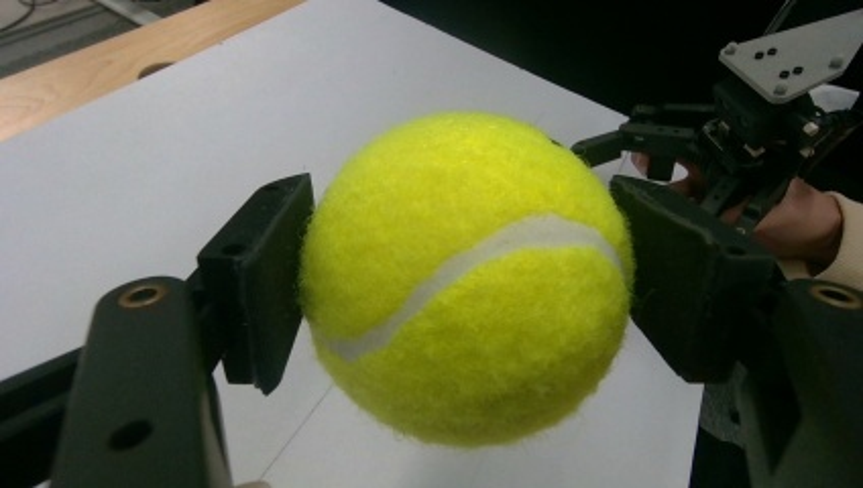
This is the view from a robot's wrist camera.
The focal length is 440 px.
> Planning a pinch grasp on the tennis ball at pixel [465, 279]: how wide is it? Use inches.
About 2.6 in.
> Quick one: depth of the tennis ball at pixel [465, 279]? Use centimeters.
The tennis ball at pixel [465, 279] sits about 7.3 cm away.
